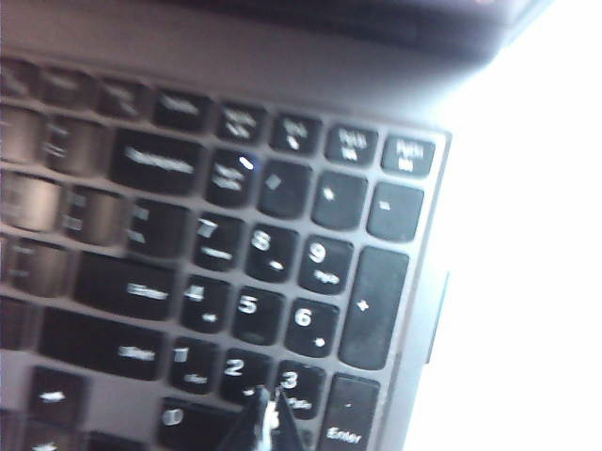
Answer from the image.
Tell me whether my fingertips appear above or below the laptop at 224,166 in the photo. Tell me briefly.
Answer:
The fingertips appear below the laptop at 224,166 in the photo.
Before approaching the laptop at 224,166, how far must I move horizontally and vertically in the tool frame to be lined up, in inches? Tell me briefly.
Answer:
Shift 0.6 inches left and 1.3 inches up.
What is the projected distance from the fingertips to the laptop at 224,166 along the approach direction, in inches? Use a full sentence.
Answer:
Counting only the direction the gripper points, the laptop at 224,166 is ahead of the jaw tips by 1.9 inches.
